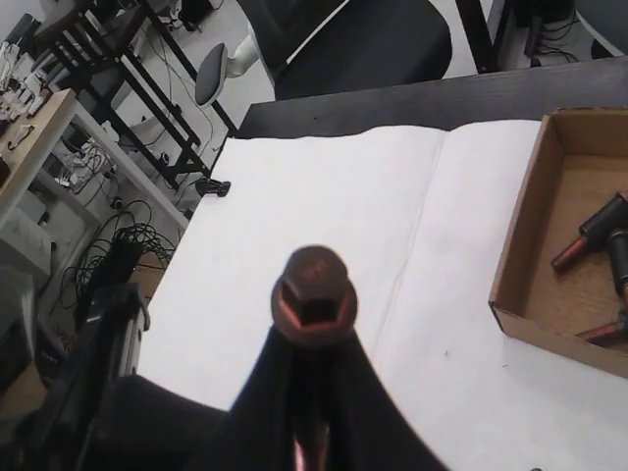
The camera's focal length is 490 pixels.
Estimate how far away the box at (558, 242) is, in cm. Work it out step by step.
True span ~ 18.5 cm
Edge pixels: (558, 111), (558, 353)
Span in pixels = 353 - 111 = 242 px
Distance from the camera = focal length * true span / span in pixels = 490 * 18.5 / 242 = 37.5 cm
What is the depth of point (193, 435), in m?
0.13
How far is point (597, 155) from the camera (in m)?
0.39
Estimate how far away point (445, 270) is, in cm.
40.9
